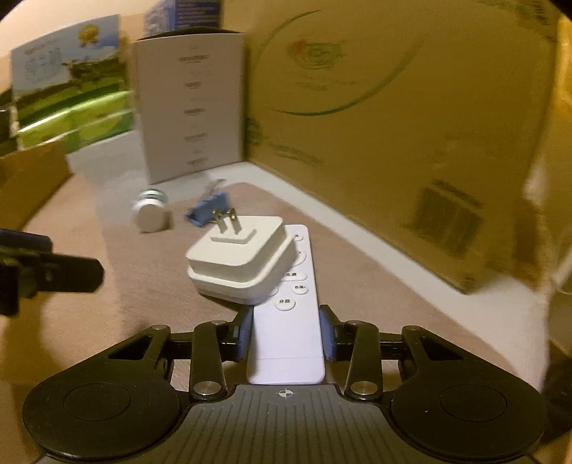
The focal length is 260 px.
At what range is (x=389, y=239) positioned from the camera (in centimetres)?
23.1

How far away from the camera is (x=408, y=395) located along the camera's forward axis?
51 mm

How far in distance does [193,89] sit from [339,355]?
0.984ft

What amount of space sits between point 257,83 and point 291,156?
0.103 meters

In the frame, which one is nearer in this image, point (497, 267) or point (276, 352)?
point (276, 352)

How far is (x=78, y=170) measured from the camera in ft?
1.079

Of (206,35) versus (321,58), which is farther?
(206,35)

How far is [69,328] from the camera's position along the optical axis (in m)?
0.139

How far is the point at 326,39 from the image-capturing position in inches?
7.13

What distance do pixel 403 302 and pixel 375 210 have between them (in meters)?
0.088

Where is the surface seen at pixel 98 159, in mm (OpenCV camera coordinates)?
(-321, -149, 358)

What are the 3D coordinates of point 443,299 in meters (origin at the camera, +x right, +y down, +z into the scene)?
(0.127, 0.043, 0.186)

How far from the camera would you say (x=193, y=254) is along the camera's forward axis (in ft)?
0.468

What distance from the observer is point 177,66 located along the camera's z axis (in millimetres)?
225

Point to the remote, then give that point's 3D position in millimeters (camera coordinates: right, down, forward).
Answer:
(286, 343), at (0, 45, 118)

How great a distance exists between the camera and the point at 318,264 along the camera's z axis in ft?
0.687

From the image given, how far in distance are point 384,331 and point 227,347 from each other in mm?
116
